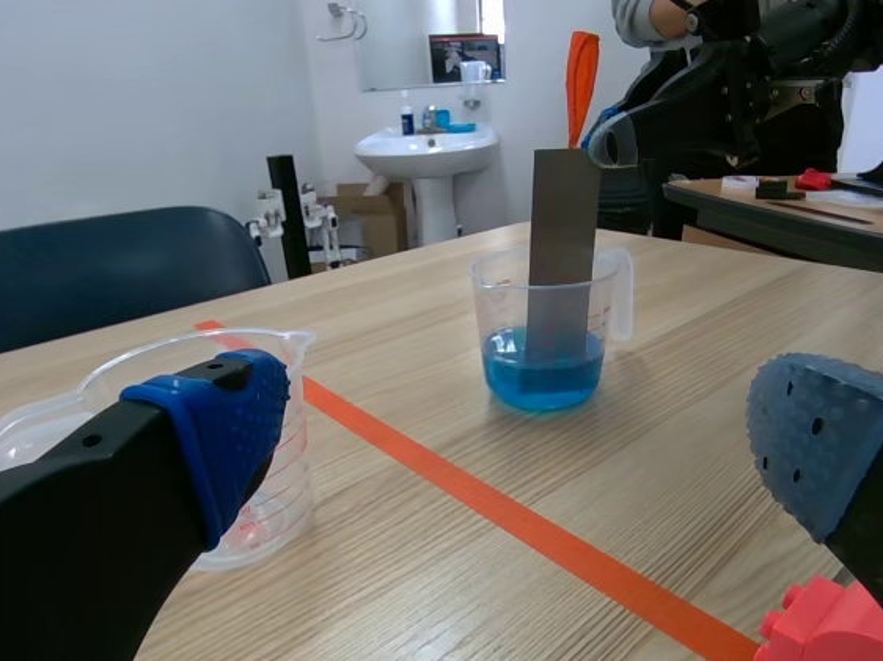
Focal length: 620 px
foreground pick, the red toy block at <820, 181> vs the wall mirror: the red toy block
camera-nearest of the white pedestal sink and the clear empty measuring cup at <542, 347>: the clear empty measuring cup
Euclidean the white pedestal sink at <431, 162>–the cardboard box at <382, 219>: 10.4 inches
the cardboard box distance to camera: 85.9 inches
